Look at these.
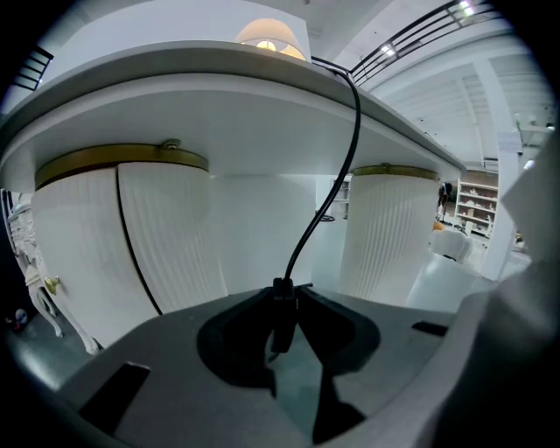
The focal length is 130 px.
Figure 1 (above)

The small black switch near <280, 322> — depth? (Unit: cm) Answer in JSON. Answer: {"result_cm": 8.9}
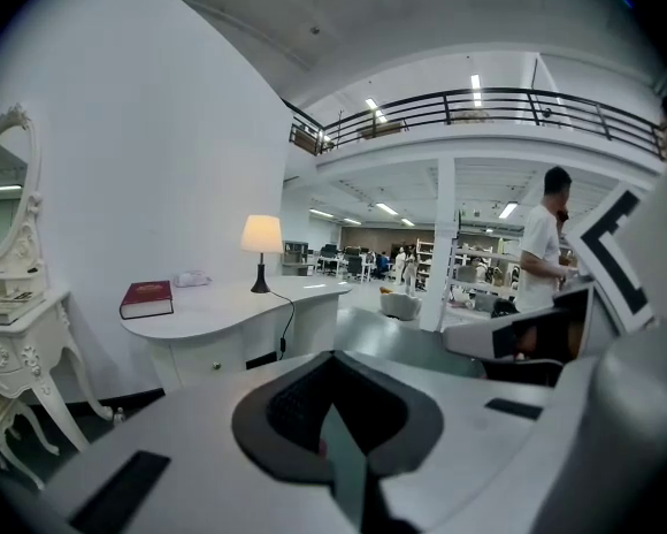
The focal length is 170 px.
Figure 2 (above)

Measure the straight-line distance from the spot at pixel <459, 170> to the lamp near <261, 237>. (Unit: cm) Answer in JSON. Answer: {"result_cm": 313.1}
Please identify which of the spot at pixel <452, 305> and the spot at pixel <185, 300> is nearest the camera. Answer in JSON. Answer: {"result": "spot at pixel <185, 300>"}
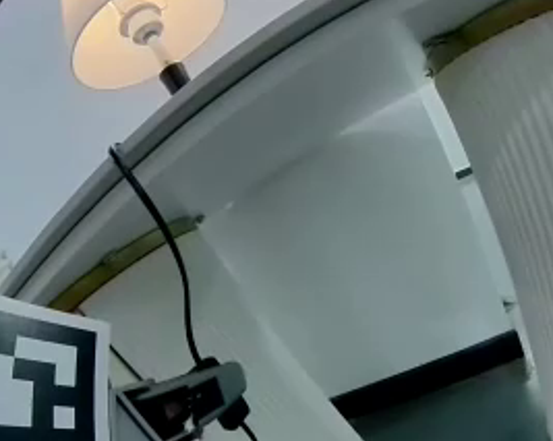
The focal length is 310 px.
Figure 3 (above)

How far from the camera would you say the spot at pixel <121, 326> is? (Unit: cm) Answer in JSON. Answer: {"result_cm": 36.1}
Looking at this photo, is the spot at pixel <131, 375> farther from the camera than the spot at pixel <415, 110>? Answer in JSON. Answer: {"result": false}
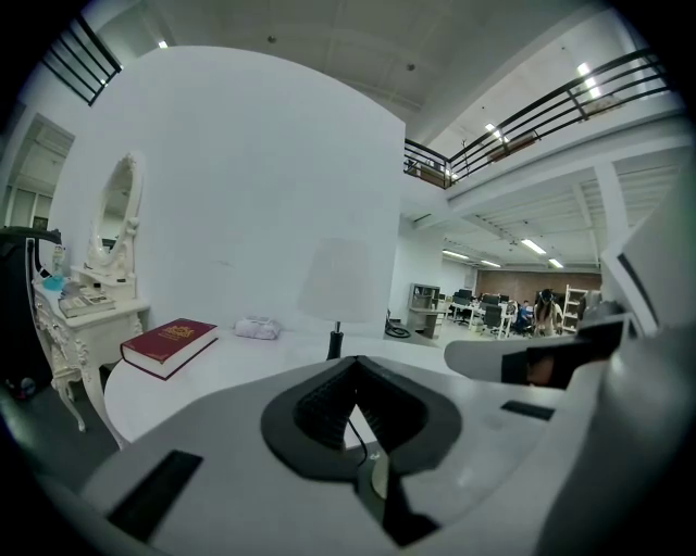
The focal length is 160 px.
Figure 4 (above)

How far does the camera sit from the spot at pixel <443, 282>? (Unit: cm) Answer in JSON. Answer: {"result_cm": 442.5}
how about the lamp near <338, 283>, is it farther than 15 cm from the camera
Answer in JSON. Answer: {"result": true}
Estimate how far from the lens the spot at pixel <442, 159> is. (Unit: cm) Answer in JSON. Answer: {"result_cm": 265.6}
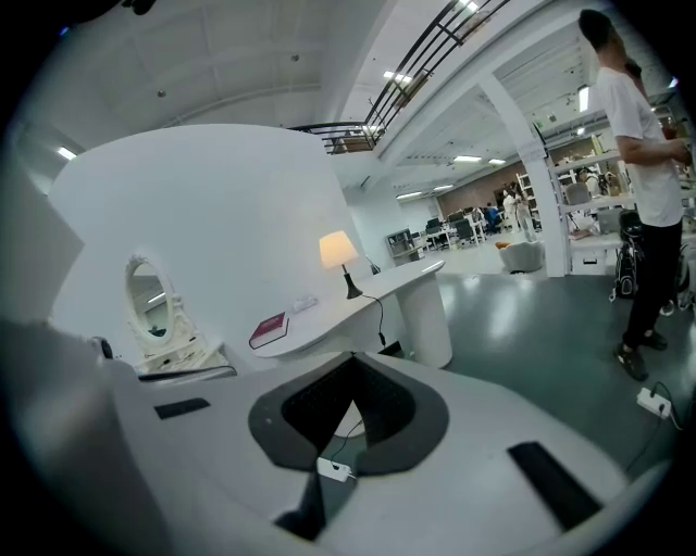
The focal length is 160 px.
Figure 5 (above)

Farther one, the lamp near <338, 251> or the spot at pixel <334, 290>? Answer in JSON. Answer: {"result": "spot at pixel <334, 290>"}
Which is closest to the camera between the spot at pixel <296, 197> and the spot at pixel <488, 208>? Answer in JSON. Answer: {"result": "spot at pixel <296, 197>"}
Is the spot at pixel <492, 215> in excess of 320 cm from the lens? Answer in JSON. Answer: {"result": true}
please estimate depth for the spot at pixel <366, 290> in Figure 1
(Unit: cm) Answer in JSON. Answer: {"result_cm": 33.7}
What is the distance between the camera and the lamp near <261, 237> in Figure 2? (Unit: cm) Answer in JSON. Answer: {"result_cm": 72.0}
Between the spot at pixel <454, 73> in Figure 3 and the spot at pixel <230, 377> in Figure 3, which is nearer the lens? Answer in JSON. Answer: {"result": "spot at pixel <230, 377> in Figure 3"}
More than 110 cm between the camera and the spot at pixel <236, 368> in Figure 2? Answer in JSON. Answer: {"result": false}
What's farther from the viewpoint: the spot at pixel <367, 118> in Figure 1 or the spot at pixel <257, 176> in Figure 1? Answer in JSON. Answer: {"result": "spot at pixel <257, 176> in Figure 1"}
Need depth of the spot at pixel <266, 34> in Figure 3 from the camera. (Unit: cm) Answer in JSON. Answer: {"result_cm": 18.3}
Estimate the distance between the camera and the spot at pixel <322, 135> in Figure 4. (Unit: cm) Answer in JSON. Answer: {"result_cm": 67.3}
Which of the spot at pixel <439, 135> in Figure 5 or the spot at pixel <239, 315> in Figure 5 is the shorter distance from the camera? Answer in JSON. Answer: {"result": "spot at pixel <239, 315> in Figure 5"}
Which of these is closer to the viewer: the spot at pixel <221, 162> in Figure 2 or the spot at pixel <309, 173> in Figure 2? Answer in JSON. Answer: {"result": "spot at pixel <221, 162> in Figure 2"}
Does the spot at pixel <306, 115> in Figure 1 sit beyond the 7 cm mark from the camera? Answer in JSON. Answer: {"result": true}
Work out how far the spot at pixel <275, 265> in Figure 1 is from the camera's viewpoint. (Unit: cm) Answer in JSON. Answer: {"result_cm": 68.8}
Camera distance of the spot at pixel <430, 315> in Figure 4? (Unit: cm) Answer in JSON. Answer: {"result_cm": 358.8}
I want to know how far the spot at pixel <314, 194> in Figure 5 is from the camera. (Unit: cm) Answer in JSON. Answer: {"result_cm": 114.9}
